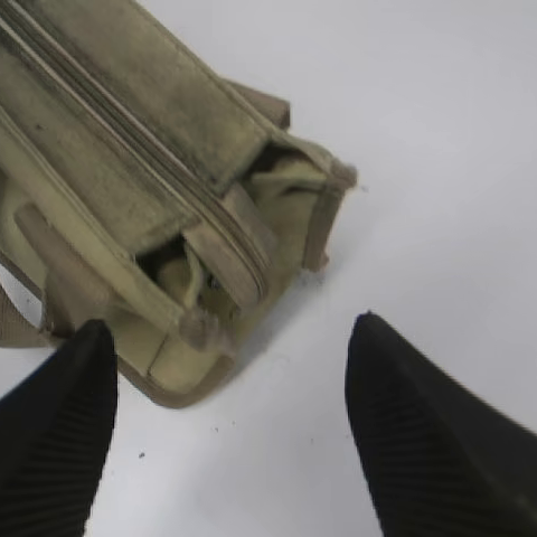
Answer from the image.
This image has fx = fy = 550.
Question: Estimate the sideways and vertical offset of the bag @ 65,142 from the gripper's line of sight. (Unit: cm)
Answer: 6.2 centimetres to the left, 2.3 centimetres up.

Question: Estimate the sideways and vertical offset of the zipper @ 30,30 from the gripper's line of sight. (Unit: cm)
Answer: 8.2 centimetres to the left, 6.0 centimetres up.

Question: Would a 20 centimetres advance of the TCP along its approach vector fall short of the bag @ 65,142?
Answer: Nope.

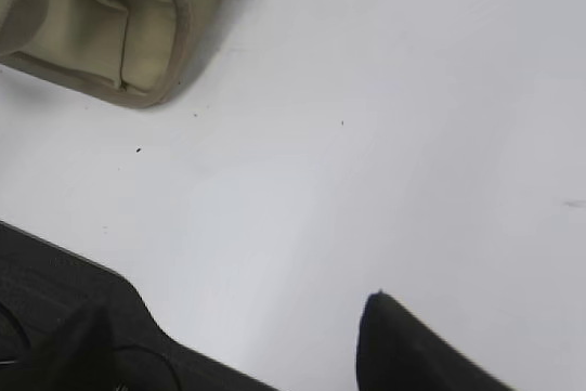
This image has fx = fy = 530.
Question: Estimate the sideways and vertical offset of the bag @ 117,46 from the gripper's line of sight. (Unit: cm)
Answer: 6.9 centimetres to the left, 4.0 centimetres up.

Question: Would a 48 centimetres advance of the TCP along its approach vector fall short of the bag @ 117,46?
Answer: Nope.

